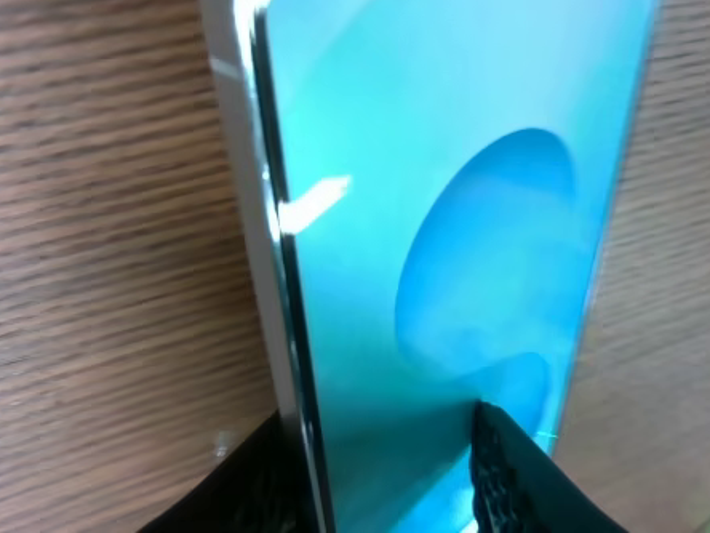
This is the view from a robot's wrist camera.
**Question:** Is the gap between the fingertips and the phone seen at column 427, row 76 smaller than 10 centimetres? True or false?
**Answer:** true

